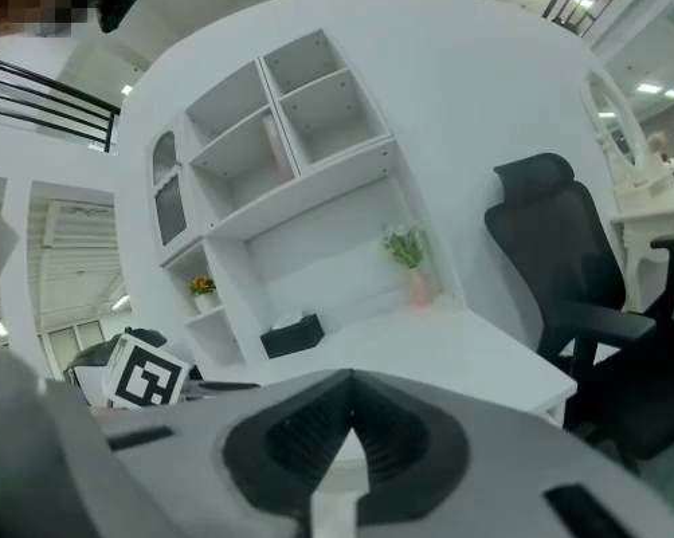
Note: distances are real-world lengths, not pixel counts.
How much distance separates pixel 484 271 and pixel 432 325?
39.7cm

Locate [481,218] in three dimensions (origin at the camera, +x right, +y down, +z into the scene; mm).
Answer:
(543, -198, 643)

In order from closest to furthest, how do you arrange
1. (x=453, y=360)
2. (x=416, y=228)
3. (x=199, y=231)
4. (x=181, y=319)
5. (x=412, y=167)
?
1. (x=453, y=360)
2. (x=412, y=167)
3. (x=416, y=228)
4. (x=199, y=231)
5. (x=181, y=319)

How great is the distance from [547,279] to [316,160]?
954 mm

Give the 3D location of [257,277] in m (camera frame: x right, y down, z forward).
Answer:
(-0.347, 0.034, 0.861)

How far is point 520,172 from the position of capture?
1.734 ft

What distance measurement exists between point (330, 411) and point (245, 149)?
36.27 inches

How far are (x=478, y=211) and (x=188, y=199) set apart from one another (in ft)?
3.52

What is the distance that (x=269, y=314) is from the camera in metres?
0.84

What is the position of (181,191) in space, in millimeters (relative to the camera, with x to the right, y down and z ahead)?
(-587, -289, 650)

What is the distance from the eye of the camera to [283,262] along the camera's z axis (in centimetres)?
83.7

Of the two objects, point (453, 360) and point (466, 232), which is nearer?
point (453, 360)

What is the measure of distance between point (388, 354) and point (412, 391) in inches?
15.14

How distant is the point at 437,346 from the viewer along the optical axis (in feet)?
1.20

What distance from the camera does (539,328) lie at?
0.61 m

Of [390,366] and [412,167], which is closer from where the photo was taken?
[390,366]

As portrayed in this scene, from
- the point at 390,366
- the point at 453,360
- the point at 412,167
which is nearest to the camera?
the point at 453,360

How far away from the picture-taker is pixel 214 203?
0.74 meters

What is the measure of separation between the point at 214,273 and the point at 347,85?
0.79 m

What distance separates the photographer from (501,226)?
544 millimetres

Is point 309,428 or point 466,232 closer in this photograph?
point 309,428

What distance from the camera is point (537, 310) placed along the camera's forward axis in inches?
23.98

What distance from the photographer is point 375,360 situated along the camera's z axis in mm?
423
